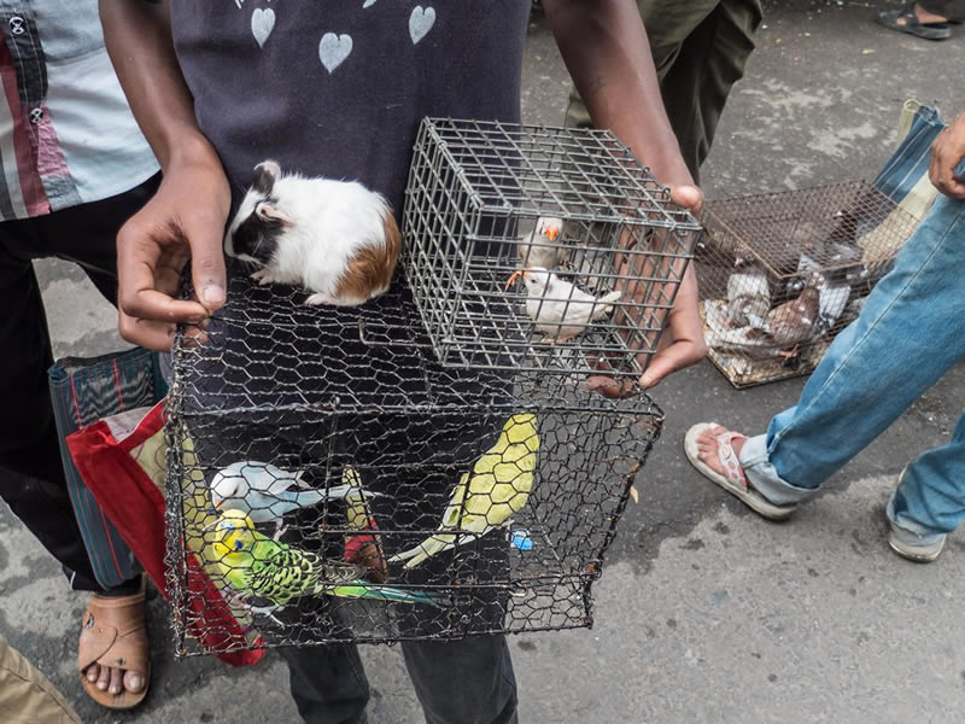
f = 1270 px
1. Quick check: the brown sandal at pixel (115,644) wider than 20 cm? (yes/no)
No
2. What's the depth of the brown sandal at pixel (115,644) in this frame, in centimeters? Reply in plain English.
From the lens, the brown sandal at pixel (115,644) is about 194.1 cm away.
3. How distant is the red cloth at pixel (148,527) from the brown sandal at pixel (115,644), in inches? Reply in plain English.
A straight line from the brown sandal at pixel (115,644) to the red cloth at pixel (148,527) would be 19.5 in long.
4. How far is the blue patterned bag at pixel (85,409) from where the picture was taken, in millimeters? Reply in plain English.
Relative to the camera, the blue patterned bag at pixel (85,409) sits at a depth of 1651 mm.
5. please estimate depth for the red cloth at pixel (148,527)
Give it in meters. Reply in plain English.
The red cloth at pixel (148,527) lies at roughly 1.533 m from the camera.
